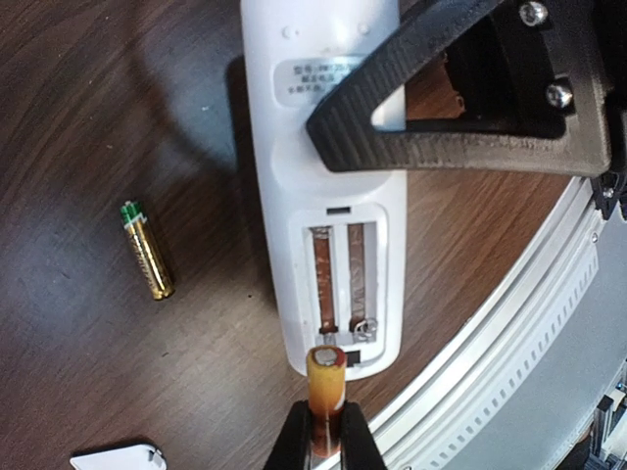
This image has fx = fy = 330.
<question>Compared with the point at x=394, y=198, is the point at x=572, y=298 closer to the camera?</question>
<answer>No</answer>
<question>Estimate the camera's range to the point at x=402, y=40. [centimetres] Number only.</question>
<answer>6.1</answer>
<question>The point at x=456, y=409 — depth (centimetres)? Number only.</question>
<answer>22.7</answer>
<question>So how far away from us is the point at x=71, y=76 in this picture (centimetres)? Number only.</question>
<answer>9.9</answer>
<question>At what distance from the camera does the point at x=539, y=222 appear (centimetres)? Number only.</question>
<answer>21.3</answer>
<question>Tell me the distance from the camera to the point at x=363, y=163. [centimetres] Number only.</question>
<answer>7.6</answer>
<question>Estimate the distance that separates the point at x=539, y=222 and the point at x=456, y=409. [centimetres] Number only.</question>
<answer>16.0</answer>
